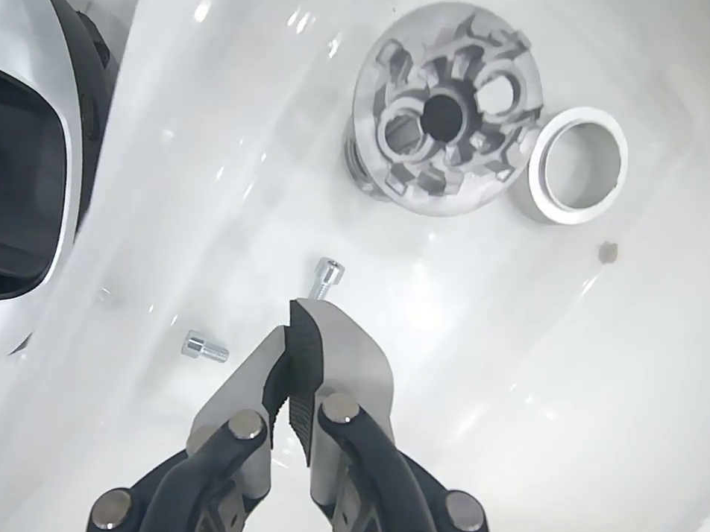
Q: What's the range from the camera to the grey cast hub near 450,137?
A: 0.099 m
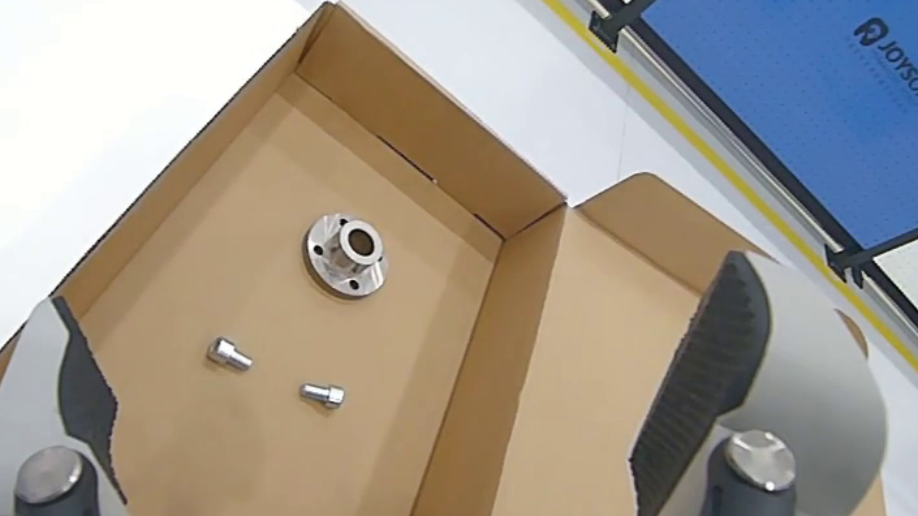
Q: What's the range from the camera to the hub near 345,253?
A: 0.352 m
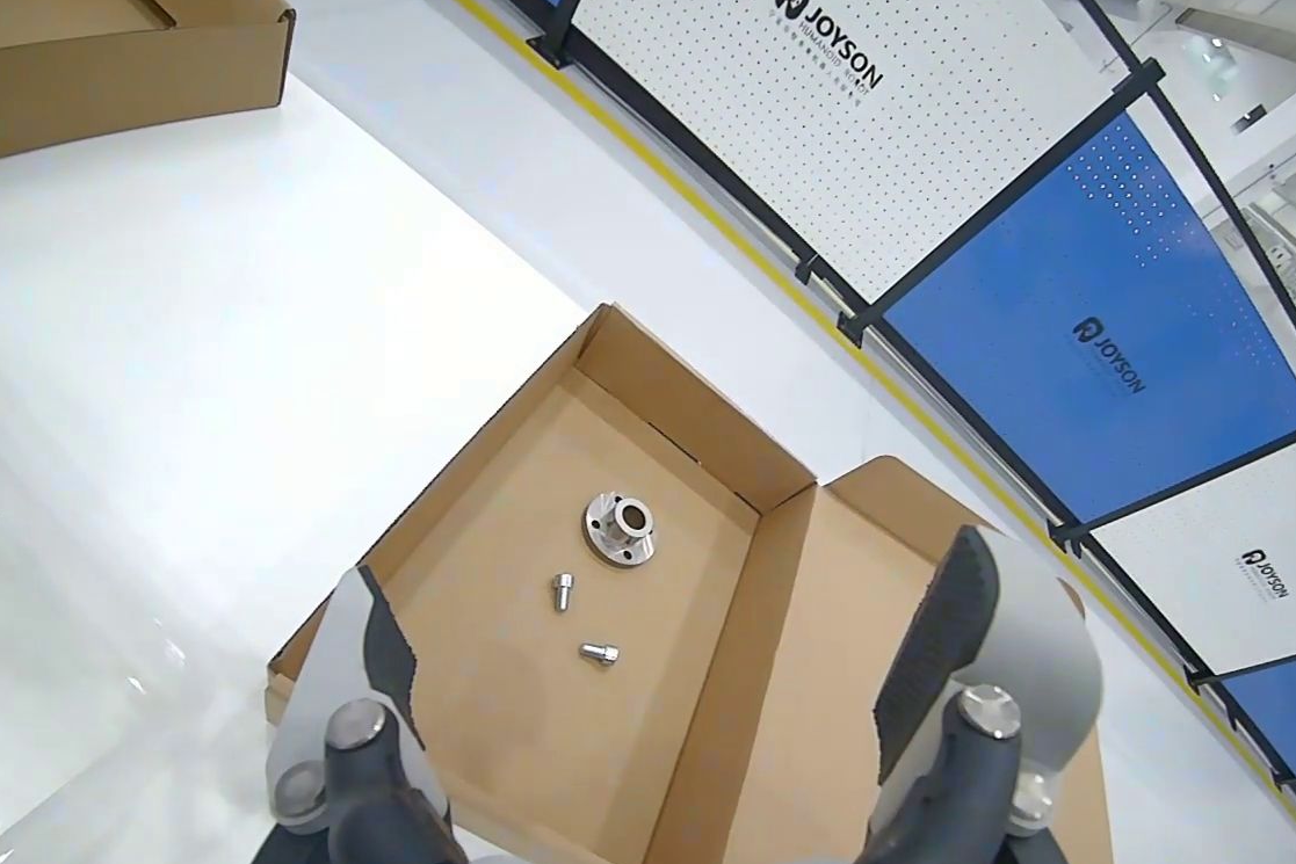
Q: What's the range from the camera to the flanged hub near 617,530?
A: 0.354 m
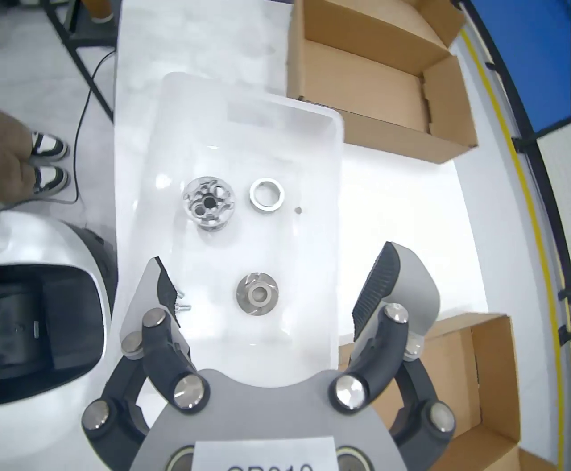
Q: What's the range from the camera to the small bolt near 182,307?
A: 0.255 m
